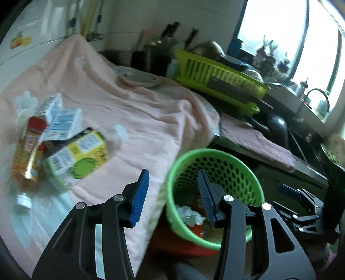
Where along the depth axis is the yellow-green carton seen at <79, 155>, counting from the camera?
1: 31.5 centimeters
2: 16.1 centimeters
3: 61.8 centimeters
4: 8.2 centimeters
2
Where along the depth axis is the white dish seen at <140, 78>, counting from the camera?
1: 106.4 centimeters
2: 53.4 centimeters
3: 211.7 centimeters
2
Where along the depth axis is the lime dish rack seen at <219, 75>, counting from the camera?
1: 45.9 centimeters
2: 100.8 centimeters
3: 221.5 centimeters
1
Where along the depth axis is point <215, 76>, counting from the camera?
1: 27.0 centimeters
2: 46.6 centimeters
2
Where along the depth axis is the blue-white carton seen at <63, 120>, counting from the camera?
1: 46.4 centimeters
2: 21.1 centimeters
2
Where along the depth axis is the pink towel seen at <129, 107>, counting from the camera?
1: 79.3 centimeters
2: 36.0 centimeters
2
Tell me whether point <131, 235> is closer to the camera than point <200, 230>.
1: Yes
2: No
1
